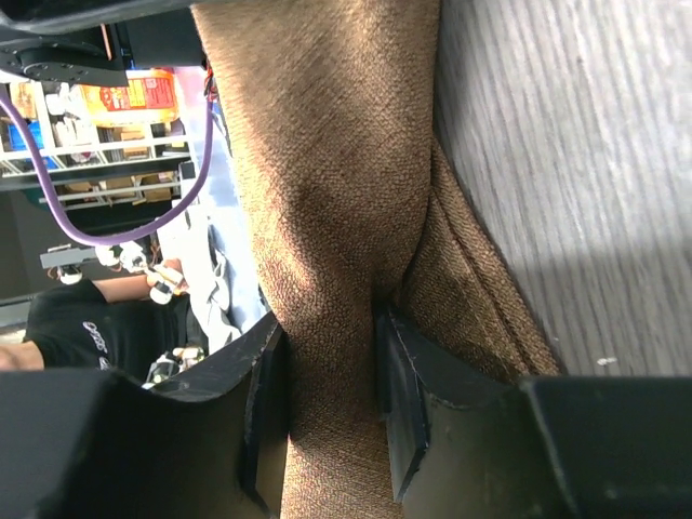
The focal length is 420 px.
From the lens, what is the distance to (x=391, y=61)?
0.100 meters

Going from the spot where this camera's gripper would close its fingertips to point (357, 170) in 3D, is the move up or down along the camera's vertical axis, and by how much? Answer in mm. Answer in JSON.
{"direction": "up", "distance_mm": 41}

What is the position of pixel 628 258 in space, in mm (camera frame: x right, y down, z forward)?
(47, 0, 69)

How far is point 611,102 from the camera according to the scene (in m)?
0.067

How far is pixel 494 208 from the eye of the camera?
0.315ft

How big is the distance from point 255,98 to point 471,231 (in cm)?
6.4

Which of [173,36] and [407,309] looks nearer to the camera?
[407,309]

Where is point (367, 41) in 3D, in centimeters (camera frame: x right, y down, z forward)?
(0.5, -5.2, 10.0)

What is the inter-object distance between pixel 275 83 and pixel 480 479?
9.6 centimetres

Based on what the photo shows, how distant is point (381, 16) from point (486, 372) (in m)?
0.090

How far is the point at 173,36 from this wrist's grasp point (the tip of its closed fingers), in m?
0.253

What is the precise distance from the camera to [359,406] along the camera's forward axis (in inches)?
5.00

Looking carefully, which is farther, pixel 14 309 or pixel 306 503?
pixel 14 309

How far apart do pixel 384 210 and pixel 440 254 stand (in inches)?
0.76

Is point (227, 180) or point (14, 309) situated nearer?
point (227, 180)

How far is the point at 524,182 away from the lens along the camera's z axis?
8.6cm

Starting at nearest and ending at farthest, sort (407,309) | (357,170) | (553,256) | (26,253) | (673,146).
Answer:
(673,146) → (553,256) → (357,170) → (407,309) → (26,253)

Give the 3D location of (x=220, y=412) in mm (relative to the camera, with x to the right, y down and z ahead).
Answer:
(-18, 22, 61)

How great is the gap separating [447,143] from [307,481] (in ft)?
0.352

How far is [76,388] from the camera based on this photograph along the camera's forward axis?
0.035 metres

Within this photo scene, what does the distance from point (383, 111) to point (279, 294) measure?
55 mm

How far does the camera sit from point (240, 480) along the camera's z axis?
0.242 ft

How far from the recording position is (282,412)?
115 millimetres

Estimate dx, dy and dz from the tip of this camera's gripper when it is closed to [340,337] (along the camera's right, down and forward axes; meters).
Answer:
(0.001, 0.004, -0.032)

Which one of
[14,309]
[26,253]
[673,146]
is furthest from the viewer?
[26,253]

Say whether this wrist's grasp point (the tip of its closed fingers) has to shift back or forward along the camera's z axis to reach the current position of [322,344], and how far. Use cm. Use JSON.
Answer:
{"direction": "back", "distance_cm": 3.2}

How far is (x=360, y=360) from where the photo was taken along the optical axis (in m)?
0.124
